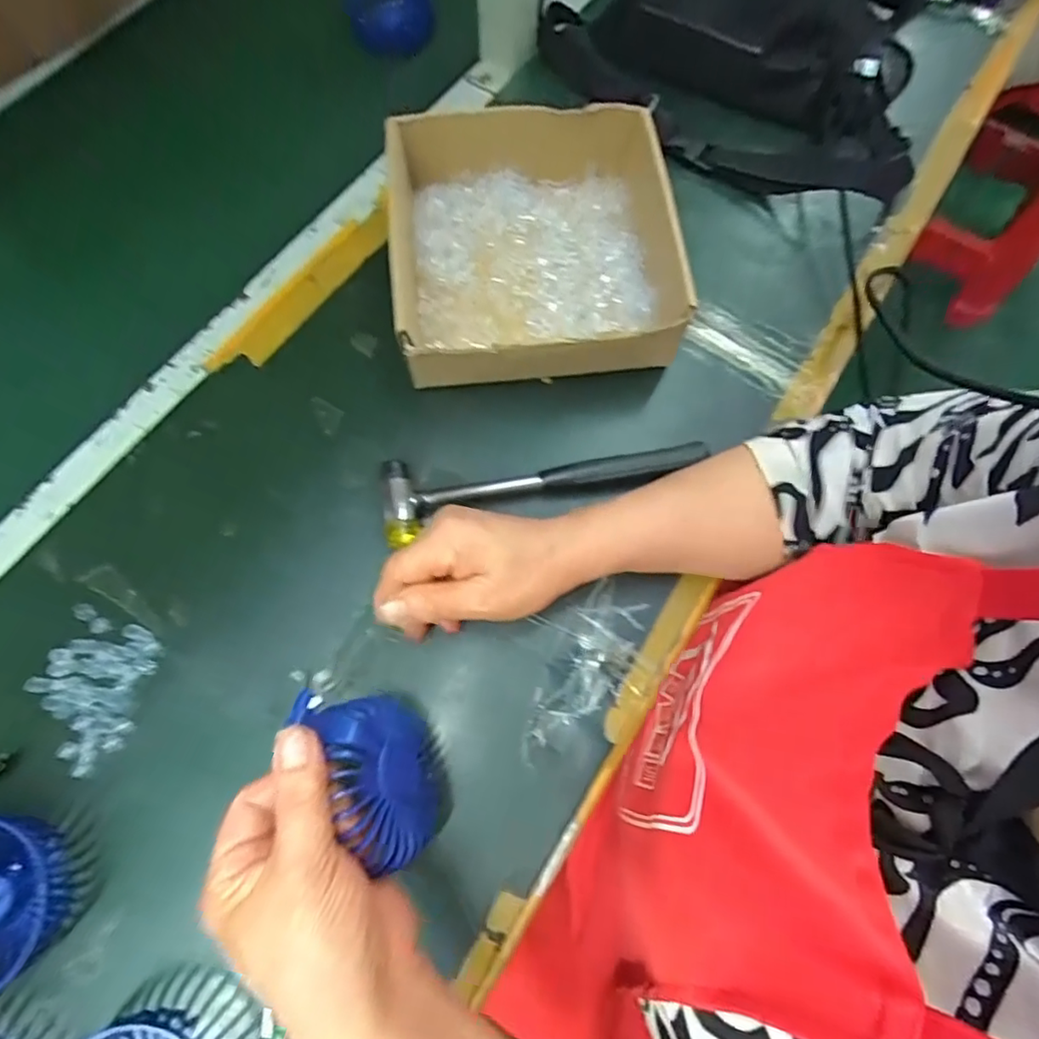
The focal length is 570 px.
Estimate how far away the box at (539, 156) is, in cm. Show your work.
Edge pixels: (389, 253), (687, 253)
True size ~ 23.4 cm
Size in the image = 687 - 389 = 298 px
Distance = focal length * true size / size in the image = 570 * 23.4 / 298 = 44.8 cm
